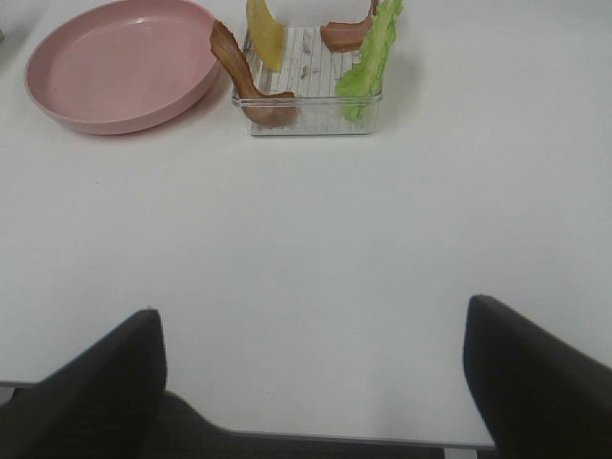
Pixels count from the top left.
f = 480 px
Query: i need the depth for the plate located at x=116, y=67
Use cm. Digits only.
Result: 51.4
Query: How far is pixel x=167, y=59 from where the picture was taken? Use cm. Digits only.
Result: 51.4
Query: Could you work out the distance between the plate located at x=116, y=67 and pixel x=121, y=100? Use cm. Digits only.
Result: 5.5
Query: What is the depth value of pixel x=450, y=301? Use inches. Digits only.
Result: 13.4
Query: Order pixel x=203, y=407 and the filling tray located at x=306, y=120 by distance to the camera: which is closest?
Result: pixel x=203, y=407
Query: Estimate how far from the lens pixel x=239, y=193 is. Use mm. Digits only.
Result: 412
